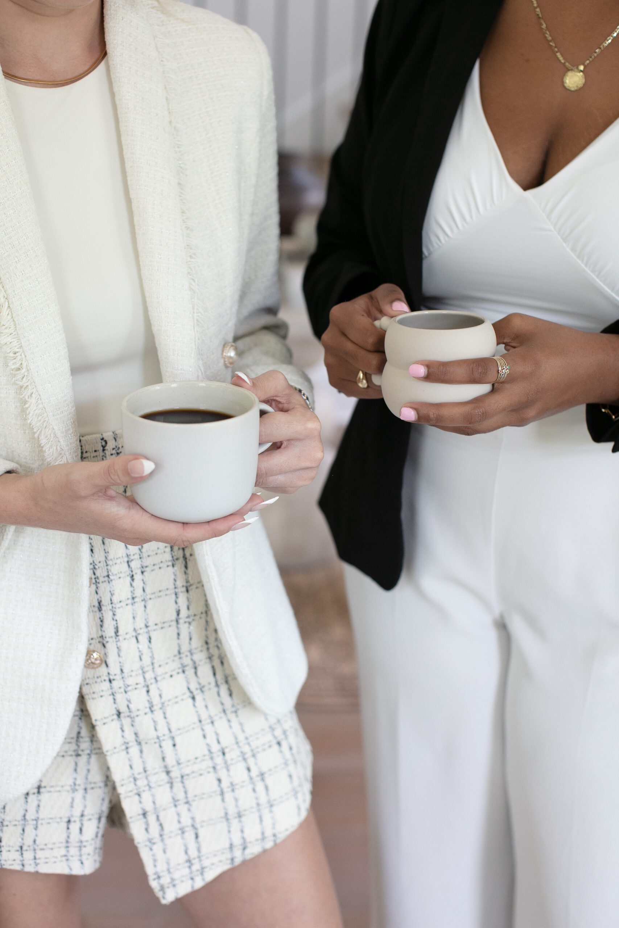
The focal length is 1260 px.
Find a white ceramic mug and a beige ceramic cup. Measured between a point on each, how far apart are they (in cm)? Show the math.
White ceramic mug: pixel (195, 449), depth ≈ 84.9 cm
Beige ceramic cup: pixel (432, 348), depth ≈ 96.6 cm
Offset in the image plane ≈ 18.8 cm
Depth offset = 96.6 − 84.9 = 11.7 cm
Straight-line distance = √(offset in the image plane² + depth offset²) = √(18.8² + 11.7²) = 22.1 cm
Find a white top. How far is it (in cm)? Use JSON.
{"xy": [88, 240], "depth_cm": 101.9}
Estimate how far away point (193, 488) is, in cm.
86.4
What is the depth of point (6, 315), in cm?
94.3
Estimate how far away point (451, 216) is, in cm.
112.5
